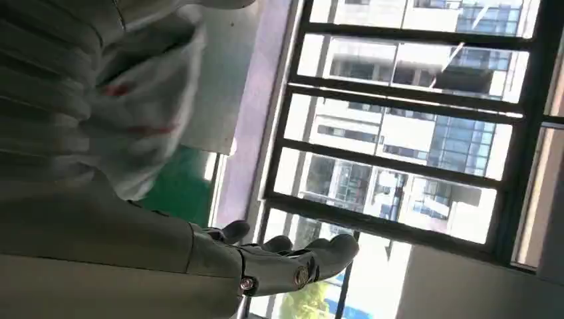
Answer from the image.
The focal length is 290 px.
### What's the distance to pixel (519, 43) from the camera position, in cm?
257.8 cm.

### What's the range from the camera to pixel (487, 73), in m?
2.669 m.

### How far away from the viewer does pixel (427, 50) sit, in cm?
283.6 cm.

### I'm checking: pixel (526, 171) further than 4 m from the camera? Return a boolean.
False

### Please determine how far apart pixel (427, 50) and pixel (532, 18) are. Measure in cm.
85.7 cm.

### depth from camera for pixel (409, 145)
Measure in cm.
290.1 cm.

